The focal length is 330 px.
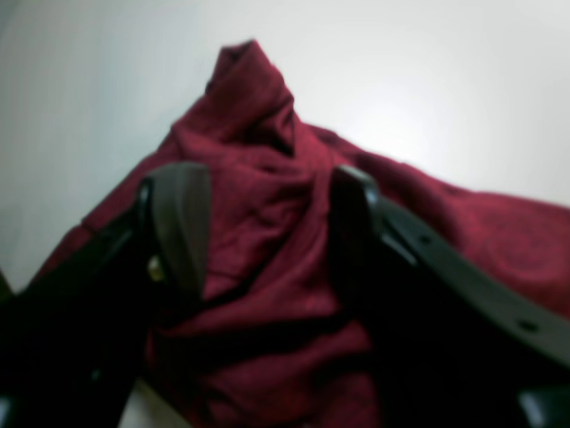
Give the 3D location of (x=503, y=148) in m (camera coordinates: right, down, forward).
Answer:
(0.121, -0.036, 0.187)

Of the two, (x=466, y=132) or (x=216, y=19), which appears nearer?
(x=466, y=132)

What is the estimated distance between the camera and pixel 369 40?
0.23 meters

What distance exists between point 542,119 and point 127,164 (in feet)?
0.85

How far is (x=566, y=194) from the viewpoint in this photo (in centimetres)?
17.1

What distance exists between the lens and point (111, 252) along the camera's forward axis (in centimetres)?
7.2

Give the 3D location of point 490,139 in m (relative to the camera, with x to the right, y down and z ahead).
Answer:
(0.116, -0.042, 0.190)

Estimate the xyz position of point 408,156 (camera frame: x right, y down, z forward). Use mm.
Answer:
(72, -34, 195)

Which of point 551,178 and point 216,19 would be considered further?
point 216,19

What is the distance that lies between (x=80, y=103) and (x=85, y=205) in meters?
0.10

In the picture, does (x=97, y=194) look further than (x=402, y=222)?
Yes

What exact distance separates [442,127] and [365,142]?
4.5cm

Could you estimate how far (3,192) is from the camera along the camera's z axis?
231 mm

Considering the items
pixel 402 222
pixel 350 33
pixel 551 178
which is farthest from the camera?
pixel 350 33

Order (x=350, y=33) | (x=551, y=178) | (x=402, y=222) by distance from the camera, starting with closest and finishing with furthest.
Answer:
(x=402, y=222)
(x=551, y=178)
(x=350, y=33)

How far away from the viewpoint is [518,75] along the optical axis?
20.5 cm

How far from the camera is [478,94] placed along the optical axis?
0.20 m

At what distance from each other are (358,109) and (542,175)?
10.7 centimetres

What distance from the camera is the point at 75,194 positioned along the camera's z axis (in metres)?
0.22

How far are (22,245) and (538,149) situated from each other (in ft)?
1.06

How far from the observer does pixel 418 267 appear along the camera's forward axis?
0.236 ft

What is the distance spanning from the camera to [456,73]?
0.698ft

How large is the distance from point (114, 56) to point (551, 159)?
319 mm
